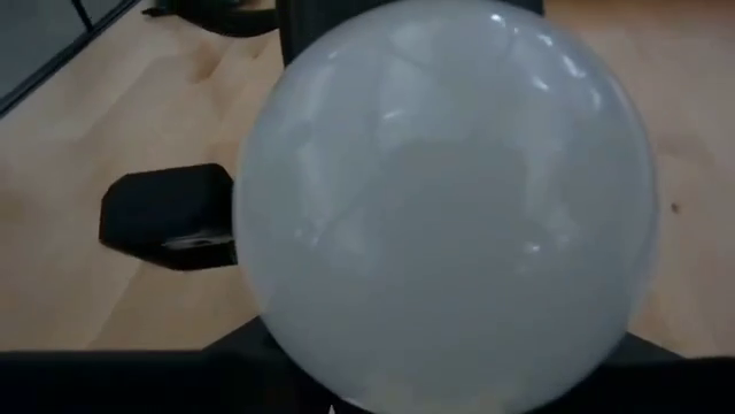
Query: Camera distance of the surface at (712, 196) (cm)? Digits only.
Result: 21.7
Query: depth from camera for the surface at (539, 319)
(in cm) Digits only.
Result: 5.0
Query: what is distance of the surface at (89, 122) to the camera
(in cm) Digits only.
Result: 35.7
Query: the depth at the surface at (165, 128) (cm)? Digits only.
Result: 33.2
Query: Where along the depth axis is the surface at (678, 238), counting from the camera (cm)? Digits only.
Result: 20.3
Query: Guess how far the surface at (696, 83) is from the lens. (in cm) Digits only.
Result: 28.2
Query: What's the camera's distance to the surface at (84, 123) (cm)? Digits only.
Result: 35.7
Query: Tell me the distance between the surface at (539, 319) and the surface at (696, 83). (in cm) Digits only.
Result: 34.1
